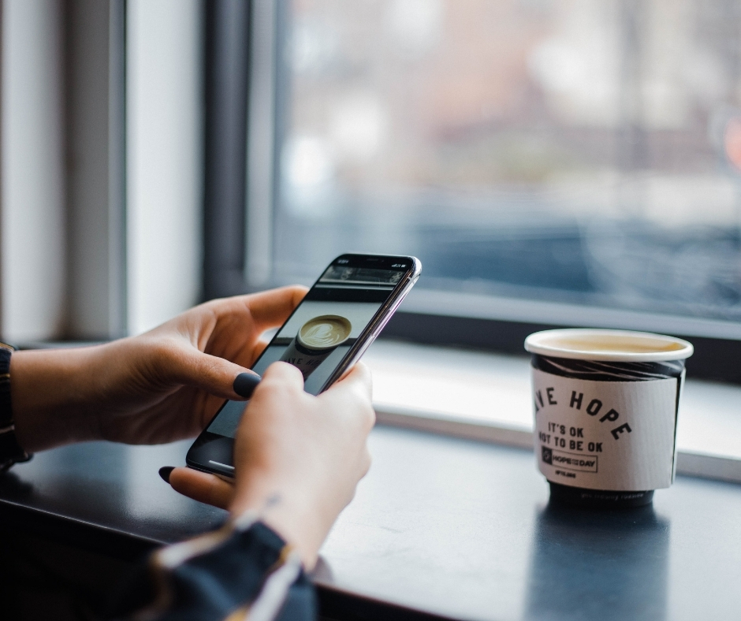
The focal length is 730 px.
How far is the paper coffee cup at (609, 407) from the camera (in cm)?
52.6
